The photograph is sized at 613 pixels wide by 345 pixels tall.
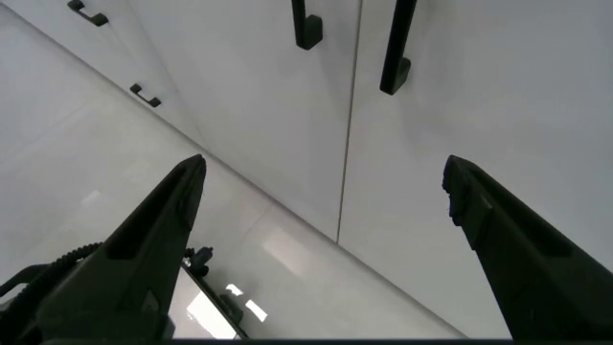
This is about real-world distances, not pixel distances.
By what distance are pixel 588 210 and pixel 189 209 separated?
9.45 inches

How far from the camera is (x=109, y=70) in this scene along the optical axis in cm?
89.4

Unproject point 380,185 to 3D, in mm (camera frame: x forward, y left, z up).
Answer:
(361, -89, -14)

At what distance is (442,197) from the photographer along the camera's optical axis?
0.987 ft

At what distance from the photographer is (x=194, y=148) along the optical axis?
92.3cm

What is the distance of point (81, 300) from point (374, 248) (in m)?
0.503

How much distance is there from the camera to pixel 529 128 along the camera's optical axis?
186mm

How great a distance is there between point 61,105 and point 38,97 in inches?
4.54

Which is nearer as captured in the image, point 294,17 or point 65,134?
point 294,17

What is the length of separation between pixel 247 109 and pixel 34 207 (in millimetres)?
798

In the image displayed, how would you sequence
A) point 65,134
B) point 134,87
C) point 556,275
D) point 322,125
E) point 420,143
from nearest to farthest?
point 556,275
point 420,143
point 322,125
point 134,87
point 65,134

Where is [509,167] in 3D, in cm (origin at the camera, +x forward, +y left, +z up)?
(21.7, -14.4, 0.5)

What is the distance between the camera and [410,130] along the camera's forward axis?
0.862 feet

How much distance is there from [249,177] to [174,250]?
26.26 inches

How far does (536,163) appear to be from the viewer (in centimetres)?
19.9

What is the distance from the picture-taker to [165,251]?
0.088m

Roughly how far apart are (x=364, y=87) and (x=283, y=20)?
9.1cm

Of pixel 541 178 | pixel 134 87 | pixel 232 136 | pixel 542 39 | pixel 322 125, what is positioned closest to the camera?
pixel 542 39

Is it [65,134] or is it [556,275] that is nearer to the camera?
[556,275]

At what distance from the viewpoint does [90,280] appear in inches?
2.70

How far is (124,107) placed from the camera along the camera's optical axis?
40.63 inches

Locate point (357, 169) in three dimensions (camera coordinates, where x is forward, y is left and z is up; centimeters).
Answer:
(36.9, -6.3, 0.5)

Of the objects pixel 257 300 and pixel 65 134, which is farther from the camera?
pixel 65 134
